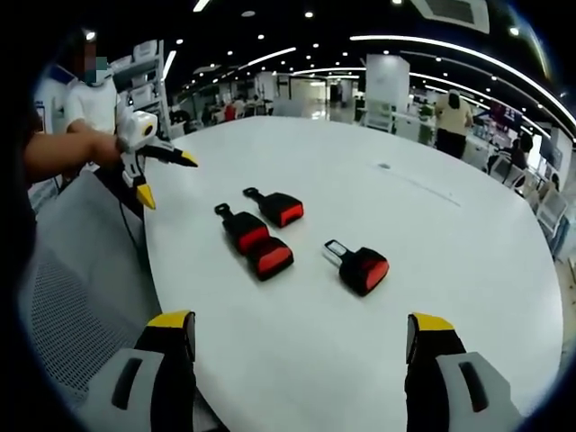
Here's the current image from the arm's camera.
**Which sits closer to the camera, the surface at column 241, row 90 or the surface at column 294, row 141, in this frame?
A. the surface at column 241, row 90
B. the surface at column 294, row 141**
B

**How much distance lies between the surface at column 294, row 141 and the surface at column 181, row 95, point to point?
A. 1.42 m
B. 6.29 m
C. 2.99 m**
B

**Figure out whether the surface at column 181, row 95 or the surface at column 286, row 229 is nearer the camera.
A. the surface at column 181, row 95
B. the surface at column 286, row 229**
B

**please estimate depth for the surface at column 364, row 306
A. 0.12 m
B. 0.19 m**
B

**the depth at the surface at column 308, row 194?
A. 2.05 m
B. 1.18 m
C. 0.68 m
D. 0.39 m**
D

